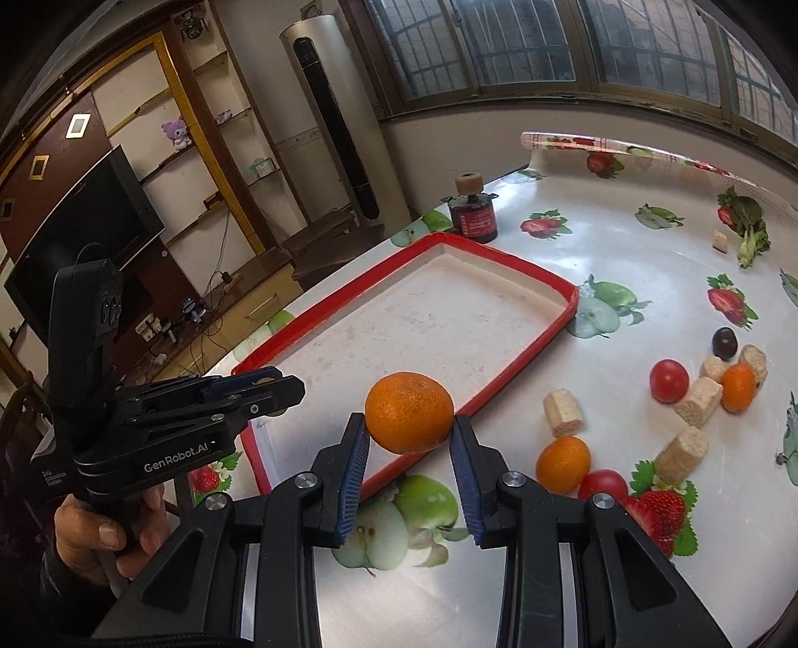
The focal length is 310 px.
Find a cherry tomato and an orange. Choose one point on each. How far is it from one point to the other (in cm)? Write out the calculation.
Cherry tomato: pixel (602, 480), depth ≈ 13.3 cm
Orange: pixel (408, 410), depth ≈ 10.8 cm
Gap in the image plane ≈ 12.1 cm
Depth gap = 13.3 - 10.8 = 2.5 cm
Straight-line distance = √(gap in the image plane² + depth gap²) = √(12.1² + 2.5²) = 12.4 cm
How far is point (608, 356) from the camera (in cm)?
21.1
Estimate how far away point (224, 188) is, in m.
1.502
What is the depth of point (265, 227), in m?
1.789
